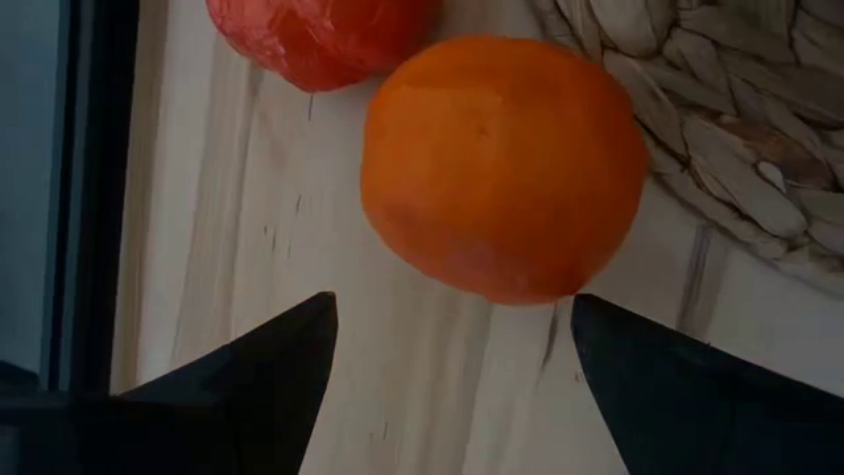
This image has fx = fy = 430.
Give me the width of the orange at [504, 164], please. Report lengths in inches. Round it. 3
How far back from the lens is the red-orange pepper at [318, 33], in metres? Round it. 0.12
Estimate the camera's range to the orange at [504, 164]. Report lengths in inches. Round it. 4
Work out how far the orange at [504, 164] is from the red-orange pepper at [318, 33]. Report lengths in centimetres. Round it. 7
